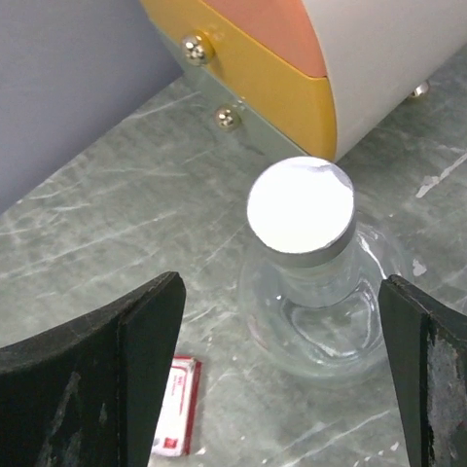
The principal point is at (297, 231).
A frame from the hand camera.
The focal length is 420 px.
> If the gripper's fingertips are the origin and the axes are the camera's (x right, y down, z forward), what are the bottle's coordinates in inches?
[0.5, -0.5, -1.0]
